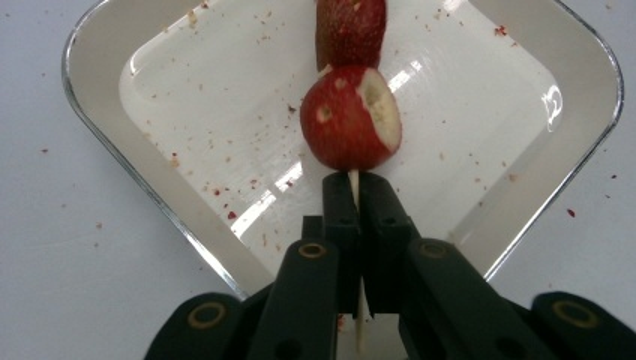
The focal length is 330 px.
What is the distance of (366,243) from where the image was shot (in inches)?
3.20

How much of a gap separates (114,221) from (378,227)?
91mm

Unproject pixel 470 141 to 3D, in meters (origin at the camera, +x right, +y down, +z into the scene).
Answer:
(0.057, -0.014, 0.122)

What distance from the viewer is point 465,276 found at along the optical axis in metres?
0.06

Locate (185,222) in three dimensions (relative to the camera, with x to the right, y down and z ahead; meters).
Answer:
(-0.039, 0.012, 0.094)

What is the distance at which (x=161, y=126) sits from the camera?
11.7 cm

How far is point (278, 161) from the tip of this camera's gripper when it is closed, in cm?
2.8

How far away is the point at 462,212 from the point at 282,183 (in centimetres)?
6.5

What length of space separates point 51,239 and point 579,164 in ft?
0.58

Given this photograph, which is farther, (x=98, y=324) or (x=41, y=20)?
(x=41, y=20)

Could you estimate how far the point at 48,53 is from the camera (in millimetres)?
124

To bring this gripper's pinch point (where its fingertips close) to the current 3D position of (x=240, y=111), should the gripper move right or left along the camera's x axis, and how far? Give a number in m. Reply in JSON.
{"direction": "left", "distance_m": 0.038}

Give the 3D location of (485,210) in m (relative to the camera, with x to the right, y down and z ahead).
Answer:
(0.060, 0.011, 0.116)

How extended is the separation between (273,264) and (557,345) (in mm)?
77

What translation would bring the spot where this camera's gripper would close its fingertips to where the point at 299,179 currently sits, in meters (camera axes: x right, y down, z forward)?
(-0.016, -0.008, 0.001)

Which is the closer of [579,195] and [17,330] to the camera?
[17,330]

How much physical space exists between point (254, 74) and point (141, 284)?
8.3 cm

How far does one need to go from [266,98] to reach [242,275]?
0.208 ft

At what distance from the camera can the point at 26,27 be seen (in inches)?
4.95

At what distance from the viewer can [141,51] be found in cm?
12.3

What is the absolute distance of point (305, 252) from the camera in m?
0.07

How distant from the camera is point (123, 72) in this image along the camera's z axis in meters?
0.12

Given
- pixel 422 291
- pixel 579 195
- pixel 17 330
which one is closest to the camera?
pixel 422 291

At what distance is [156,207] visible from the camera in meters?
0.11

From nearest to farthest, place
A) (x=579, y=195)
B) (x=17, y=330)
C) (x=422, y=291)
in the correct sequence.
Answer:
(x=422, y=291), (x=17, y=330), (x=579, y=195)

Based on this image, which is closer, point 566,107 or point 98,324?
point 98,324

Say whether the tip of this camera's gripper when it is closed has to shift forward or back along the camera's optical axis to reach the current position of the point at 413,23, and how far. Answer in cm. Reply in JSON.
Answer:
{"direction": "forward", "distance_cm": 1.9}
